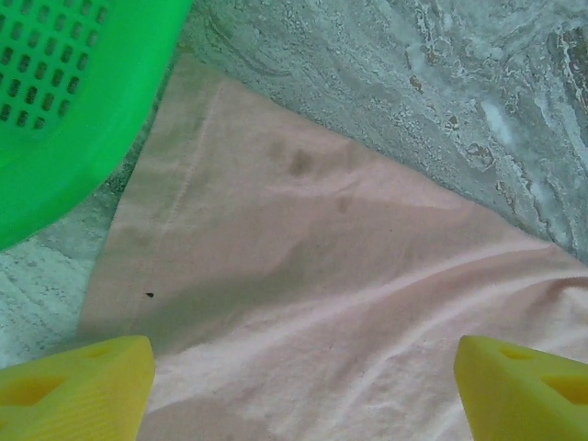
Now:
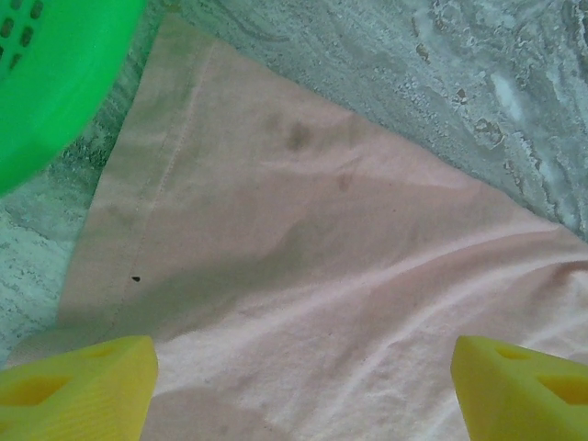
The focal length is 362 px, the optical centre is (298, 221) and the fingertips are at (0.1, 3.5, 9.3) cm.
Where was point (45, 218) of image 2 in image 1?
[68, 239]
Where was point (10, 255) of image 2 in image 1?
[36, 273]
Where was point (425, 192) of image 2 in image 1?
[420, 213]
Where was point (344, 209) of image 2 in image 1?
[344, 230]
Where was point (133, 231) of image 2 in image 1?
[148, 251]
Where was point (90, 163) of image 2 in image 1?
[110, 188]
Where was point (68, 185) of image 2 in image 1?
[90, 208]
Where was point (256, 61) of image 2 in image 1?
[261, 94]
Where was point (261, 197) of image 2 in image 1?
[266, 219]
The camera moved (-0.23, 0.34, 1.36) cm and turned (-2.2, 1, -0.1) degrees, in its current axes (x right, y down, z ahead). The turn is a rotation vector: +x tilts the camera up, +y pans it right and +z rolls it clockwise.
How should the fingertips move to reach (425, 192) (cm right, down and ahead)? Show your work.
Match in image 1: (420, 213)
Lens distortion: small
Without the rotation = (420, 213) rotated by (2.2, -1, 0.1) degrees = (413, 199)
Disparity in x = 413 - 425 = -12 px
Pixels from centre = 413 - 298 = 115 px
Depth = (focal length * move right - pixels from centre * move ahead) / disparity = (362 * (-0.23) - 115 * 1.36) / (-12) = (-83.26 - 156.4) / (-12) = -239.66 / (-12) = 20.0 cm
Right of the camera = (x - centre x) * depth / focal length = (425 - 298) * 20.0 / 362 = 7.0 cm
Down from the camera = (y - centre y) * depth / focal length = (192 - 221) * 20.0 / 362 = -1.6 cm
From the fingertips = (right, down, depth) - fingertips = (7.0, -1.6, 20.0) - (0.1, 3.5, 9.3) = (6.9, -5.1, 10.7) cm
Between the fingers? no
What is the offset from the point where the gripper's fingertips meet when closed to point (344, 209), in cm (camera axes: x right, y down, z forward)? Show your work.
Match in image 1: (344, 230)
Lens distortion: small
Without the rotation = (344, 230) rotated by (2.2, -1, 0.1) degrees = (338, 216)
Disparity in y = 216 - 209 = 7 px, too small to triangulate
Depth ≈ 19.4 cm
Right of the camera = (x - centre x) * depth / focal length = (344 - 298) * 19.4 / 362 = 2.5 cm
Down from the camera = (y - centre y) * depth / focal length = (209 - 221) * 19.4 / 362 = -0.6 cm
From the fingertips = (right, down, depth) - fingertips = (2.5, -0.6, 19.4) - (0.1, 3.5, 9.3) = (2.4, -4.1, 10.1) cm
Between the fingers? no
